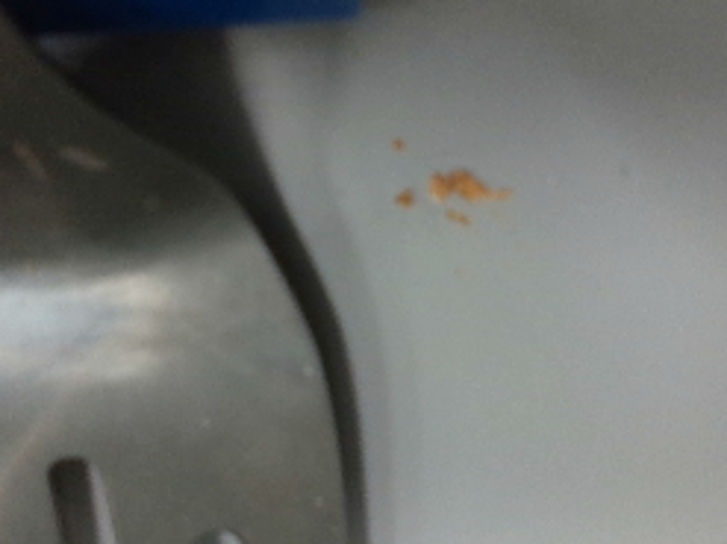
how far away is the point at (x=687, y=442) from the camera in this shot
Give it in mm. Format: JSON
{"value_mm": 77}
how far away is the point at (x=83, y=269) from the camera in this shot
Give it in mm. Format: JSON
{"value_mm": 73}
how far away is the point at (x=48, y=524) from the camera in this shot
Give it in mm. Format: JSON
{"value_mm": 78}
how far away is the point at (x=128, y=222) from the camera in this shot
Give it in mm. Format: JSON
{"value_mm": 71}
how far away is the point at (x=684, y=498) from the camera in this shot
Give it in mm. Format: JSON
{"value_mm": 79}
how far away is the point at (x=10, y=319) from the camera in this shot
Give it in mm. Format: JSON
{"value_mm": 73}
